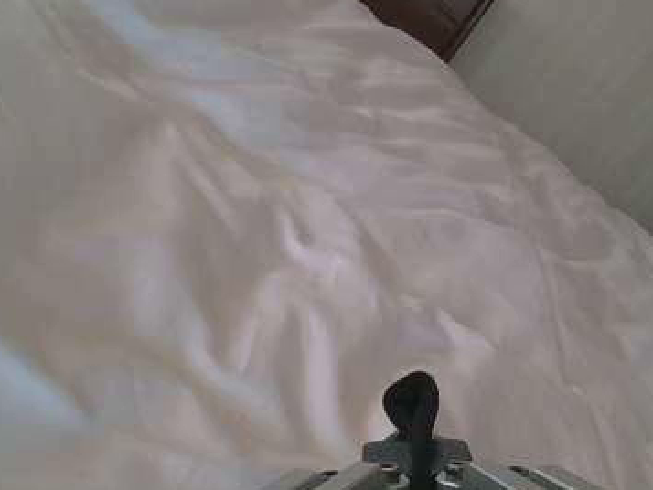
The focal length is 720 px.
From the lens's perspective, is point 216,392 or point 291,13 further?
point 291,13

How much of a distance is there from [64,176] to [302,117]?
1.054 feet

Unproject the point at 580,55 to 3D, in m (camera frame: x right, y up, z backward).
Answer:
(1.190, 0.883, -3.342)

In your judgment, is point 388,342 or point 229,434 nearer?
point 229,434

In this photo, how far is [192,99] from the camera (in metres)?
0.51

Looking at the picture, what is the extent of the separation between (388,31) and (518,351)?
3.008ft

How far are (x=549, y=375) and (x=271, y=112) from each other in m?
0.28

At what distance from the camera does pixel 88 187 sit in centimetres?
29.5

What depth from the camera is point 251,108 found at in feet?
1.78

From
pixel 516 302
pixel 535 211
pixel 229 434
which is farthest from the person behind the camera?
pixel 535 211

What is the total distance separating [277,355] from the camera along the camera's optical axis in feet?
0.94

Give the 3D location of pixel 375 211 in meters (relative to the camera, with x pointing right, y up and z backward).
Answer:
(0.036, 0.024, -0.512)

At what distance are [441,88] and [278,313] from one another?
0.84 meters

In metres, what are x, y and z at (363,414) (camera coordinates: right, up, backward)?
(0.015, -0.068, -0.285)

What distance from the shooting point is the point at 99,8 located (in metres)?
0.48

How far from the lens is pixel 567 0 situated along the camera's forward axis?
128.52 inches

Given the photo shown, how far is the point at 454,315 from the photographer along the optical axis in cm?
43.5

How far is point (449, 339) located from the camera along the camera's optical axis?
387mm

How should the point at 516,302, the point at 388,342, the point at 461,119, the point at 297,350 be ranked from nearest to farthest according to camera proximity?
the point at 297,350 → the point at 388,342 → the point at 516,302 → the point at 461,119

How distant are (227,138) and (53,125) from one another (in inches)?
8.19

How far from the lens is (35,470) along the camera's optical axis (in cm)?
18.4

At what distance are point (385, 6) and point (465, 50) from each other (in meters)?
0.66

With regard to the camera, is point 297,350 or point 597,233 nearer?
point 297,350
